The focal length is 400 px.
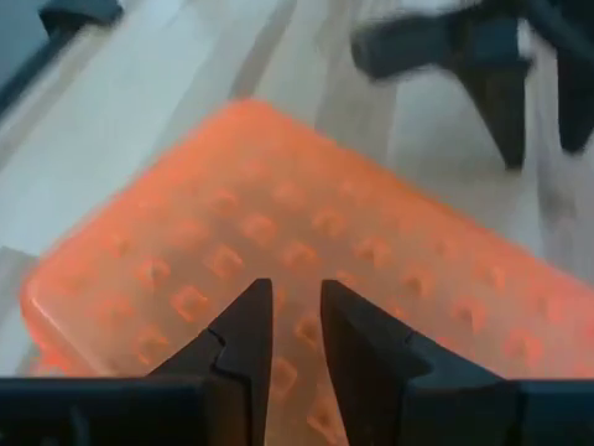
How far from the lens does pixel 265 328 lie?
7.9 centimetres

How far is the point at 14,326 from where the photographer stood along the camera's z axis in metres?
0.171

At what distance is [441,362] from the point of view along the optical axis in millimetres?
65

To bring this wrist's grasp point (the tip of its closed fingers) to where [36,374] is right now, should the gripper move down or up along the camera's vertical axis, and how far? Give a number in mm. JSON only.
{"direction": "down", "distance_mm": 46}

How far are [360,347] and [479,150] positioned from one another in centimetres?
21.4

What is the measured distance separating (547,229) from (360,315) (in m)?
0.188

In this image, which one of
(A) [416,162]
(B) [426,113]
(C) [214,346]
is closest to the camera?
(C) [214,346]

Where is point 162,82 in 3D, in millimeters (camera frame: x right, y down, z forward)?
(-92, -95, 266)

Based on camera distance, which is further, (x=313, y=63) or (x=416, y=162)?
(x=313, y=63)

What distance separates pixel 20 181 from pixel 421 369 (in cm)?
23.6

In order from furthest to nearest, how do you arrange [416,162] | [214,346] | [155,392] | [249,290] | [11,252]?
[416,162] > [11,252] > [249,290] > [214,346] > [155,392]

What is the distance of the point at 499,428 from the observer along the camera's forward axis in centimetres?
4.1

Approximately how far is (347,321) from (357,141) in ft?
0.599

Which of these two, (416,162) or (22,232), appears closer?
(22,232)

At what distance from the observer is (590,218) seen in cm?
23.4

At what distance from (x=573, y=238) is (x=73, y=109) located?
30.1 centimetres

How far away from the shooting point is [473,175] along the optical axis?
0.243 metres

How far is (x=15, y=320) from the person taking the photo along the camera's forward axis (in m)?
0.173

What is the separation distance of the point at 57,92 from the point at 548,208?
1.014 ft

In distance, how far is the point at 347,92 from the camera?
0.274 metres

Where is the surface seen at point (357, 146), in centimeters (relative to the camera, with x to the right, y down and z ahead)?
(3.6, -4.6, 24.8)

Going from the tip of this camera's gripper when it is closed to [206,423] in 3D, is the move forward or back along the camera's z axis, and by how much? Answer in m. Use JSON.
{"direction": "back", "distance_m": 0.074}

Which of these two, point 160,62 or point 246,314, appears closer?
point 246,314

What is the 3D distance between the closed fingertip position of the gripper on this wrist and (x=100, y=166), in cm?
16.9

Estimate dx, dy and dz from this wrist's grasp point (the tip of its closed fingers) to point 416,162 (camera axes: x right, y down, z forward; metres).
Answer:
(0.070, -0.055, 0.135)

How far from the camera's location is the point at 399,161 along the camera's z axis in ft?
0.800

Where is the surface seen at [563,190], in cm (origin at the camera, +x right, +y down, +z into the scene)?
(15.1, -1.9, 24.3)
